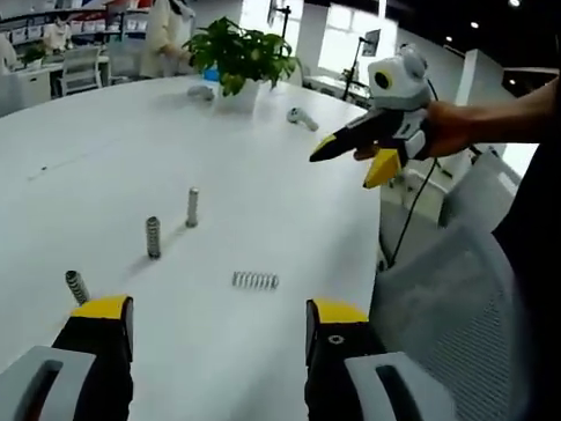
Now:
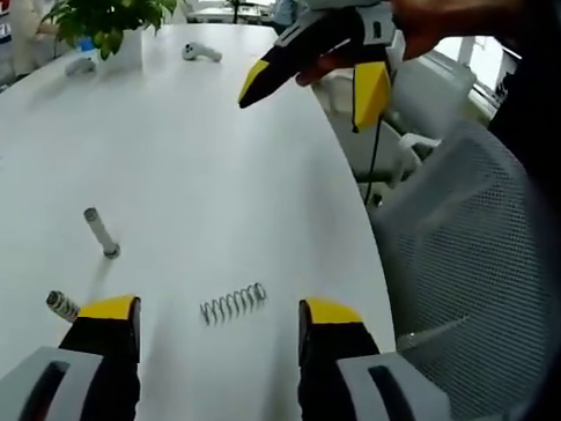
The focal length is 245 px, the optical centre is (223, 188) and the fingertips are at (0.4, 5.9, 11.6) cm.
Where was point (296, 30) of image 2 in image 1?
[362, 119]
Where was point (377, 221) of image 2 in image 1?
[380, 282]
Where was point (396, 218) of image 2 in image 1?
[394, 282]
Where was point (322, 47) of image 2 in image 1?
[377, 136]
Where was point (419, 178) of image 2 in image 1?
[419, 253]
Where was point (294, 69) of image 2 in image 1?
[352, 146]
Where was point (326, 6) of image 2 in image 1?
[384, 106]
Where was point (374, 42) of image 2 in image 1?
[399, 137]
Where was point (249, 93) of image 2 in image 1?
[317, 153]
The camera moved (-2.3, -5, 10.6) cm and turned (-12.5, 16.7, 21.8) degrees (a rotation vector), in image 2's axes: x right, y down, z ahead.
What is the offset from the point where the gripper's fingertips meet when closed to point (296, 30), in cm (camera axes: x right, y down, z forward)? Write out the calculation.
In image 1: (362, 119)
Lens distortion: too large to triangulate
Depth ≈ 18.9 cm
Right of the camera ≈ 6.9 cm
Down from the camera ≈ -14.9 cm
Offset = (right, down, depth) - fingertips = (6.9, -14.9, 18.9) - (0.4, 5.9, 11.6) = (6.5, -20.8, 7.3) cm
Is that point where the fingertips would close? no
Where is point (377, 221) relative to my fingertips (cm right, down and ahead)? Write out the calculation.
In image 1: (380, 282)
Lens distortion: too large to triangulate
Depth ≈ 23.8 cm
Right of the camera ≈ 17.6 cm
Down from the camera ≈ 3.8 cm
Offset = (right, down, depth) - fingertips = (17.6, 3.8, 23.8) - (0.4, 5.9, 11.6) = (17.2, -2.1, 12.2) cm
Is that point where the fingertips would close? no
